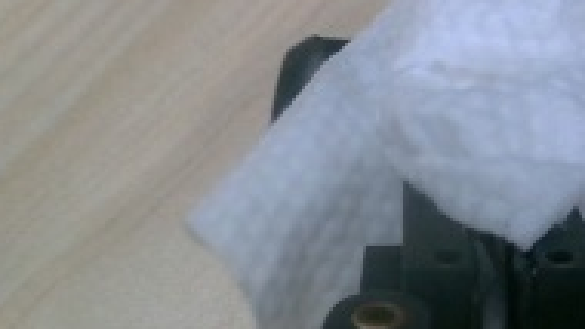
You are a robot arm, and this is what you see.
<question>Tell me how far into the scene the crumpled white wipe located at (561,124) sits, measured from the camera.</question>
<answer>7.5 cm from the camera.</answer>
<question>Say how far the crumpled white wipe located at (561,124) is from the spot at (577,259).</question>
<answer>It's about 1.7 cm.</answer>
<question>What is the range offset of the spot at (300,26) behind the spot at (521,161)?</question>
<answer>It's 9.5 cm deeper.</answer>
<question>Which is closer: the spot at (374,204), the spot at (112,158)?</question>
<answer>The spot at (374,204), it seems.</answer>
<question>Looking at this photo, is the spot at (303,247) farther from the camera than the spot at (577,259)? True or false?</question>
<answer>true</answer>
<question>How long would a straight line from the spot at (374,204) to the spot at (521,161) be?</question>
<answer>About 2.5 cm apart.</answer>
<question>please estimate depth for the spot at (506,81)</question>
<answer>I'd estimate 7.8 cm.</answer>
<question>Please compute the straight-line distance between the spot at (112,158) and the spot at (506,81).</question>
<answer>roughly 10.4 cm</answer>
